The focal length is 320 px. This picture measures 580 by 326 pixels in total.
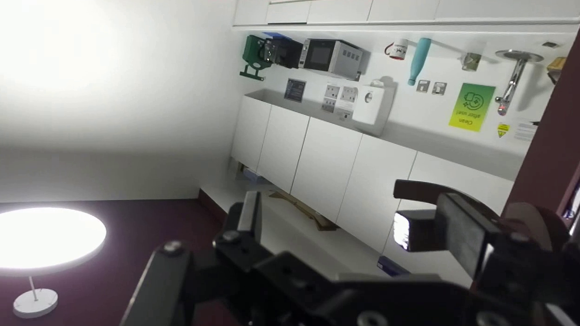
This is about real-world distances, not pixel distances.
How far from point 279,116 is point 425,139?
135.4cm

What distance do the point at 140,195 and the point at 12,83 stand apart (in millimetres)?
1420

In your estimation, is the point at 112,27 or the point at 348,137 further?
the point at 112,27

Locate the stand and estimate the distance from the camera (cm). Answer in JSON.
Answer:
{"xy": [36, 303], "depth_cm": 171.1}

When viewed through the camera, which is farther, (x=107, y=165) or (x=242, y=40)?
(x=242, y=40)

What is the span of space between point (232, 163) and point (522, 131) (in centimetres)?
276.4

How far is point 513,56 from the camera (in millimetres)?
1752

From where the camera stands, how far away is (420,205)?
199.8cm

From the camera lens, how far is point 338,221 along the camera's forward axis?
8.106ft

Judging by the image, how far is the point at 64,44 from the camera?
8.521 feet

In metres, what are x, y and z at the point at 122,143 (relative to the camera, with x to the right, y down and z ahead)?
(-1.622, -0.185, 3.056)

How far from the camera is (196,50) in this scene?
316.3 cm

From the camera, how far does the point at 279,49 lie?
3.077 m

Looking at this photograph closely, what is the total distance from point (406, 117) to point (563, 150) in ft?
3.926

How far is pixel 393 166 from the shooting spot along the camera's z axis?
2.149 m

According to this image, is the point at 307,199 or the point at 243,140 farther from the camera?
the point at 243,140

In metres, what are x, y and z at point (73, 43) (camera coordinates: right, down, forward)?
(-1.798, -0.998, 2.622)

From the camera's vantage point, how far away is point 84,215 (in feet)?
6.434
